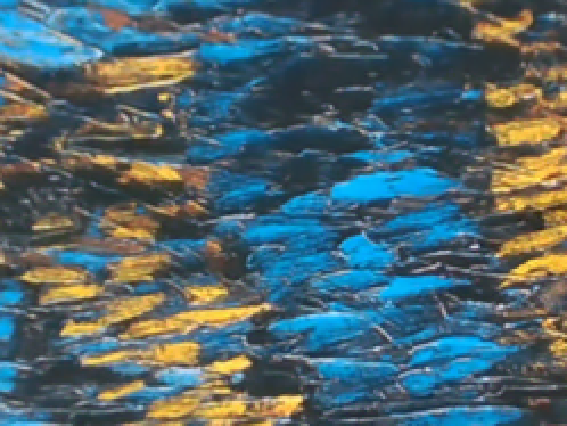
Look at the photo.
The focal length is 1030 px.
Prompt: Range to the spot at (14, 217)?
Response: 35.0 cm.

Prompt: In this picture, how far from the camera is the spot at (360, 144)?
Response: 34.0 cm.

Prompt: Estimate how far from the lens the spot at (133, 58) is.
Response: 35.0 cm.

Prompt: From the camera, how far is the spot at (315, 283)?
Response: 33.5 cm.

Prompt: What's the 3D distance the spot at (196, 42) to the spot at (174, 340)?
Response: 9.8 cm.

